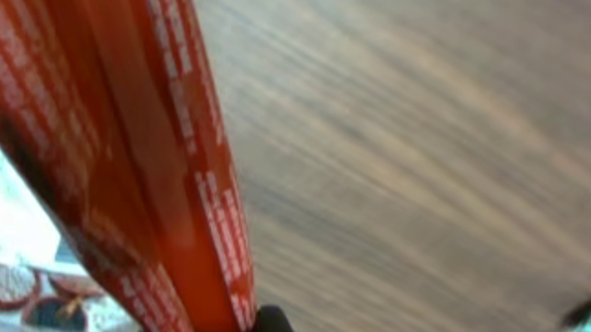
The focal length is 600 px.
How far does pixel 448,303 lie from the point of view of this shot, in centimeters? 25.7 cm
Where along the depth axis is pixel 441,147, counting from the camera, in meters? 0.239 m
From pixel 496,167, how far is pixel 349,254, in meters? 0.068 m
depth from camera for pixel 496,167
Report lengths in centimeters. 24.7 cm
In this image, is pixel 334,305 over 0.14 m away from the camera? Yes
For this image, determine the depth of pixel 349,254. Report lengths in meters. 0.240 m
